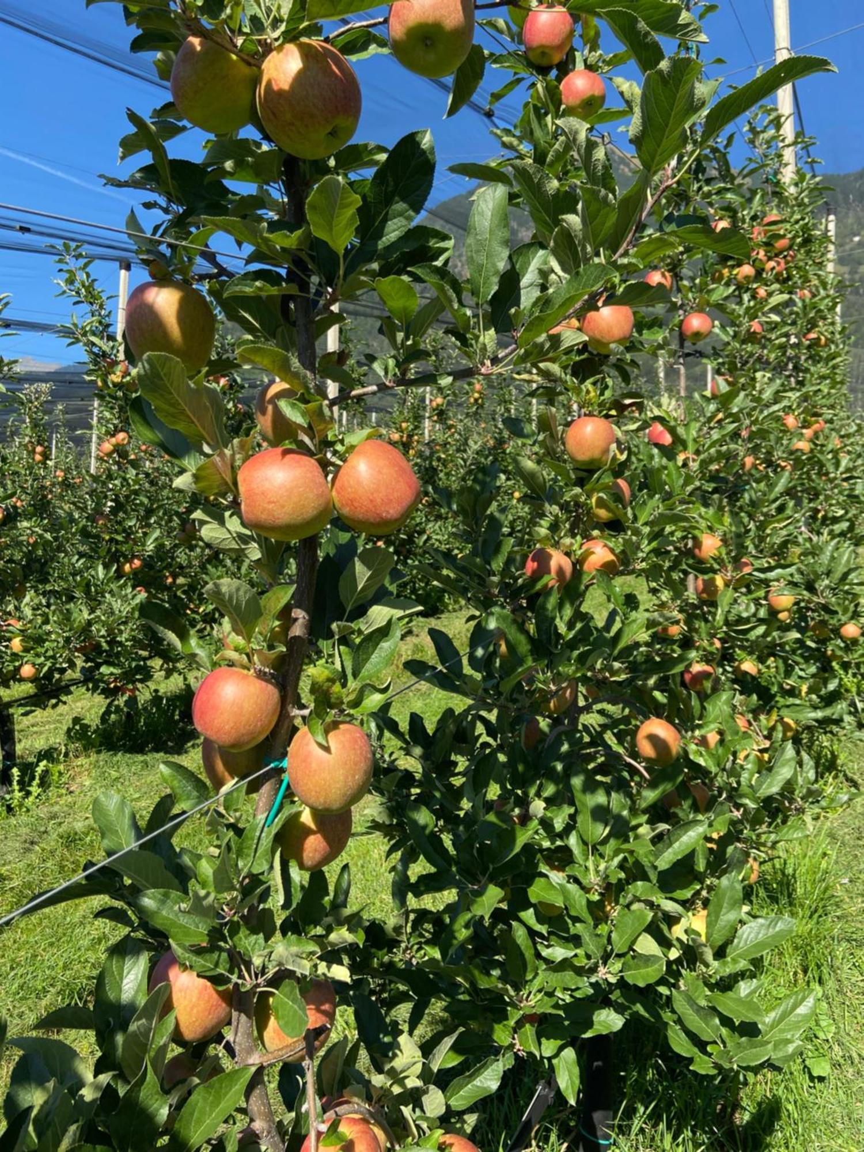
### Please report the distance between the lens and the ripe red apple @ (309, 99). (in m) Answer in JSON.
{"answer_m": 0.731}

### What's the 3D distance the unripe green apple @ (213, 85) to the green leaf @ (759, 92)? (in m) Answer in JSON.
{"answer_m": 0.390}

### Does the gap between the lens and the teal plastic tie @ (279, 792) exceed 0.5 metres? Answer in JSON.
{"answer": true}

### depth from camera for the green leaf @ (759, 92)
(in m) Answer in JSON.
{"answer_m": 0.749}

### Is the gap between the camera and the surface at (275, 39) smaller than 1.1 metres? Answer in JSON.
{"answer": true}

